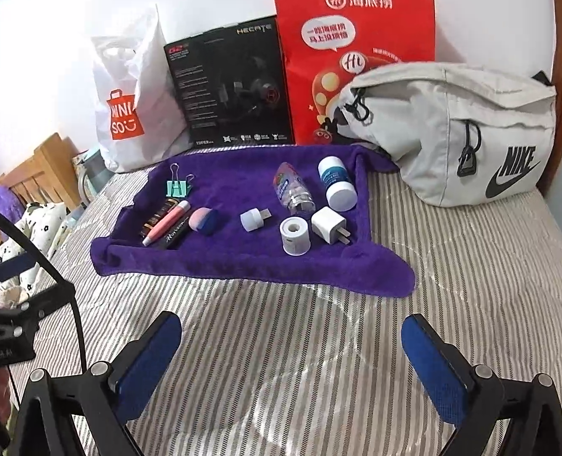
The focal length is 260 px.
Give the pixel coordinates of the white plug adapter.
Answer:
(330, 225)

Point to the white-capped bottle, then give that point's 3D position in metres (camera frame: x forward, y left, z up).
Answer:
(337, 183), at (0.294, -0.066, 0.053)

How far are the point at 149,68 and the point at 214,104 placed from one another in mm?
147

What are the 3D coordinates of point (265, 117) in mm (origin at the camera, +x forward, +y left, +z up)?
(426, 28, 195)

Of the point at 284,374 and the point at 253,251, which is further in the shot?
the point at 253,251

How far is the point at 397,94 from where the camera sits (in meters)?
0.26

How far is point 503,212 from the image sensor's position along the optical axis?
27.1 centimetres

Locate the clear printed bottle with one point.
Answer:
(293,191)

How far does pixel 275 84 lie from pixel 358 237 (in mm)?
288

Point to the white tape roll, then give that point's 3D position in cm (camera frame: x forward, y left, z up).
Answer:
[295,234], at (25.9, -1.5, -0.7)

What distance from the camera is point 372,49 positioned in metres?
0.28

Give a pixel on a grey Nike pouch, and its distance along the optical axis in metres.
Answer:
(463, 122), 0.213 metres

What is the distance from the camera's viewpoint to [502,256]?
0.23 meters

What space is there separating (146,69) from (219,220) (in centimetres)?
31.9

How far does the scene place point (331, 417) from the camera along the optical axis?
6.39 inches

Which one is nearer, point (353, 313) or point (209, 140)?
point (353, 313)

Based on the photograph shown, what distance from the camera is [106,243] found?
0.29m

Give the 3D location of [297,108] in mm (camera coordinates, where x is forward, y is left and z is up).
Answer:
(388, -26, 195)

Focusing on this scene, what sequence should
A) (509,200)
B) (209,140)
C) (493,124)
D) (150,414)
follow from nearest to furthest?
(150,414)
(493,124)
(509,200)
(209,140)

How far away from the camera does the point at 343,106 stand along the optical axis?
1.094 feet

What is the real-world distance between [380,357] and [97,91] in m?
0.65

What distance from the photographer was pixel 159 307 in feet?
0.86
